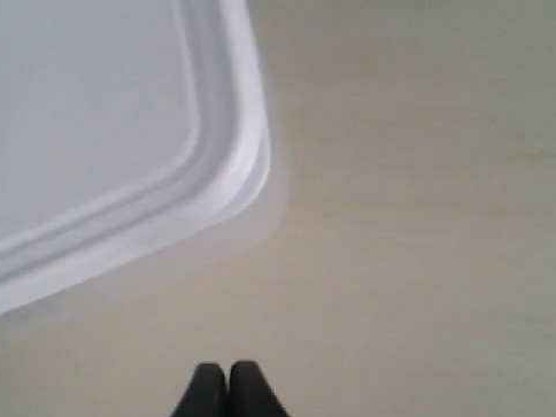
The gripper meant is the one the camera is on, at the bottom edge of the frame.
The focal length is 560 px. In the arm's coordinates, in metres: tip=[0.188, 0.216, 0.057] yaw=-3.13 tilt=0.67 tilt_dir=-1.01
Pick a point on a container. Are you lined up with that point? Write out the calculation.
Container: pixel (68, 154)
Going straight down, the gripper lands at: (305, 392)
Gap right in the image ≈ -0.097 m
Gap up in the image ≈ 0.092 m
Image right, in the arm's axes = (cos(yaw), sin(yaw)) = (cos(-3.13), sin(-3.13)) = (-1.000, -0.012)
Image up, in the arm's axes = (-sin(yaw), cos(yaw)) = (0.012, -1.000)
Move = gap right × image right + gap up × image up = -0.097 × (-1.000, -0.012) + 0.092 × (0.012, -1.000) = (0.098, -0.091) m
New position = tip + move = (0.188, 0.216) + (0.098, -0.091) = (0.286, 0.125) m
Distance to move = √(0.098² + (-0.091)²) = 0.134 m
Lined up (within 0.02 m)? 0.134 ≥ 0.02, so no
